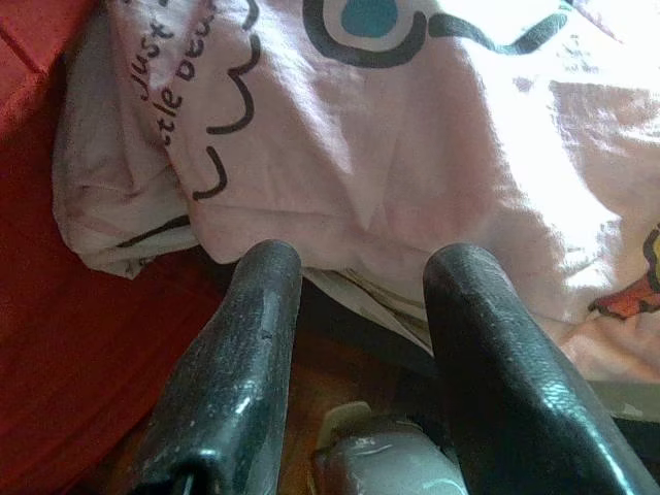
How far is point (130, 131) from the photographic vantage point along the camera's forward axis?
276 millimetres

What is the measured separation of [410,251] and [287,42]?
0.401 ft

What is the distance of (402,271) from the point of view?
0.782ft

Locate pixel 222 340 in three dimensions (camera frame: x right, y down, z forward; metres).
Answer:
(-0.016, 0.014, 0.063)

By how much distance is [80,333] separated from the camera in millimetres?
381

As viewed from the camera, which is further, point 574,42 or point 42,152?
point 42,152

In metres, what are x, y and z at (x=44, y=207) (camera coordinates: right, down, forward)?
(-0.220, -0.031, 0.324)

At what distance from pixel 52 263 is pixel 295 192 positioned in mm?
242

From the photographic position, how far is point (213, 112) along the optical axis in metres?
0.217

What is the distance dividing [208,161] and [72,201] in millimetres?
141

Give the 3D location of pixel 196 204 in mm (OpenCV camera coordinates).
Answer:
(-77, -25, 244)

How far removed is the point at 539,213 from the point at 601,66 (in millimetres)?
85

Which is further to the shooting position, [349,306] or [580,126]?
[349,306]

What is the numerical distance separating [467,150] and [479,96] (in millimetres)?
23

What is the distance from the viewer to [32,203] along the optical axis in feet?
1.027

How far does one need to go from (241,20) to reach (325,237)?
0.119m

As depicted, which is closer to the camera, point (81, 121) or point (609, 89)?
point (609, 89)

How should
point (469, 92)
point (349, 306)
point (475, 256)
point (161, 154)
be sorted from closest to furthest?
point (475, 256) → point (469, 92) → point (161, 154) → point (349, 306)

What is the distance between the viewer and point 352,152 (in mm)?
203

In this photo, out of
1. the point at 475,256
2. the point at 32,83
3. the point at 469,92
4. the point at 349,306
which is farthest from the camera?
the point at 349,306

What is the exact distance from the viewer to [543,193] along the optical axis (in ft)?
0.610

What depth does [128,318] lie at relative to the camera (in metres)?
0.432

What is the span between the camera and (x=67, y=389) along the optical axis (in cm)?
38.6
